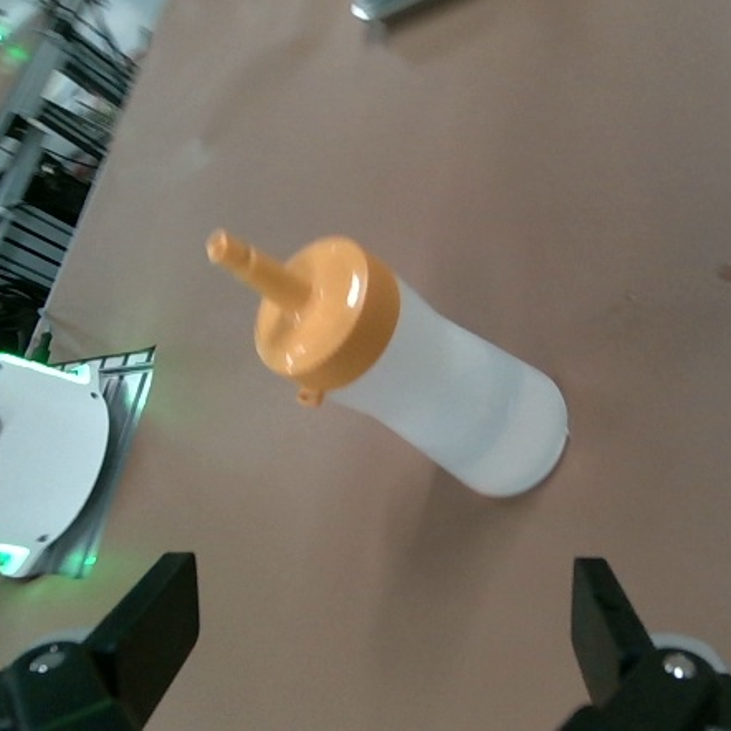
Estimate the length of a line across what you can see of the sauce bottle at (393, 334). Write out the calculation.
True size: about 5.0 cm
Endpoints: (344, 406), (421, 296)
Size in pixels = sqrt((421 - 344)^2 + (406 - 296)^2) = 134 px
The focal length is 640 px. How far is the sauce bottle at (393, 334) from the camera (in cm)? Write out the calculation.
Depth = focal length * true size / size in pixels = 640 * 5.0 / 134 = 23.9 cm
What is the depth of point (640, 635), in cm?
11.5
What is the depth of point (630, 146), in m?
0.371
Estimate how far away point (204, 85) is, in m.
0.742
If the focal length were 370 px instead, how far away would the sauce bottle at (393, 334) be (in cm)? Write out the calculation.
Depth = focal length * true size / size in pixels = 370 * 5.0 / 134 = 13.8 cm
